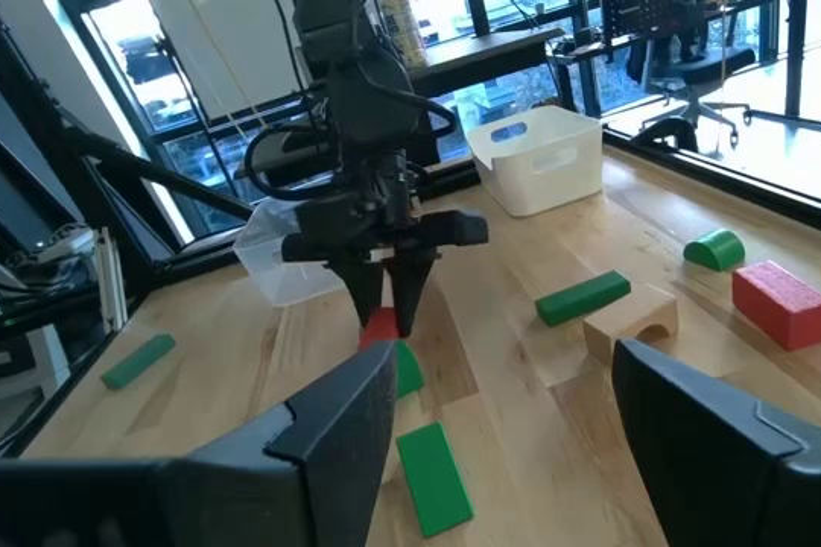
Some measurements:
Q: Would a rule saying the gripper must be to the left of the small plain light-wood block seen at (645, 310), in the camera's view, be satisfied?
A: Yes
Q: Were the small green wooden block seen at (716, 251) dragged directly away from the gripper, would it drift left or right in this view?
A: Right
